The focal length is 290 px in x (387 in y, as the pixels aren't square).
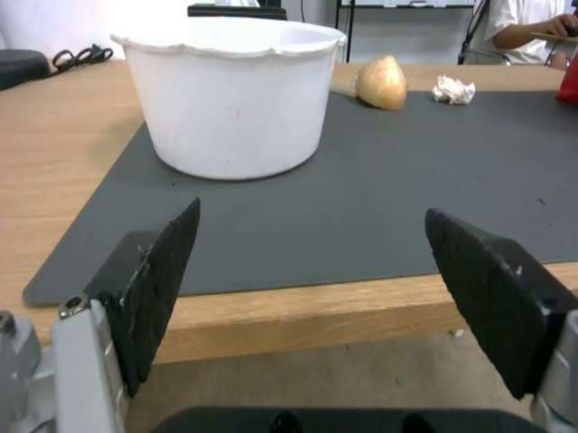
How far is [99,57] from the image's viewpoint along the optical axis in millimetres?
647

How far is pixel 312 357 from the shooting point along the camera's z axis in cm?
108.7

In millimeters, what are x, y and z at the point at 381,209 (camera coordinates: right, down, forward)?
(79, -5, 250)

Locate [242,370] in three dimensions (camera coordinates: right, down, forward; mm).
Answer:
(-165, 407, 1044)

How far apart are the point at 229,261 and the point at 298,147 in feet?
0.40

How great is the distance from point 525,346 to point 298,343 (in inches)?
4.97

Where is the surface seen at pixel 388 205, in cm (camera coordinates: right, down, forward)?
(8.5, -0.8, 25.4)

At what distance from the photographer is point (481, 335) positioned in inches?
3.66

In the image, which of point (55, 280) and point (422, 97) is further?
point (422, 97)

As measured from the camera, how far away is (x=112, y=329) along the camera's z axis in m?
0.07

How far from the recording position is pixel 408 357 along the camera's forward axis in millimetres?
1090

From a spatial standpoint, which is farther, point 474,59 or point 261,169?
point 474,59

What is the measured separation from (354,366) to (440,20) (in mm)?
2980

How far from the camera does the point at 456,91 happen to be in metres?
0.47

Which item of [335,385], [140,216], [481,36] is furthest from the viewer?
[481,36]

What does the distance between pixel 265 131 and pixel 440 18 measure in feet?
11.26

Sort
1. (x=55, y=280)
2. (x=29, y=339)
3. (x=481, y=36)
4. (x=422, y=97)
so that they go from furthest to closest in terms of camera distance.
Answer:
(x=481, y=36) → (x=422, y=97) → (x=55, y=280) → (x=29, y=339)

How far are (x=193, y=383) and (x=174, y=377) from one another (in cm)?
7.2

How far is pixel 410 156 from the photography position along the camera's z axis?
32.5 cm

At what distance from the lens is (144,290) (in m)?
0.09

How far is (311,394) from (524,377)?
994mm

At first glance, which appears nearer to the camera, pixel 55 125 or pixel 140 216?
pixel 140 216

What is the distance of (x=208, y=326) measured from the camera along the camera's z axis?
17.0cm
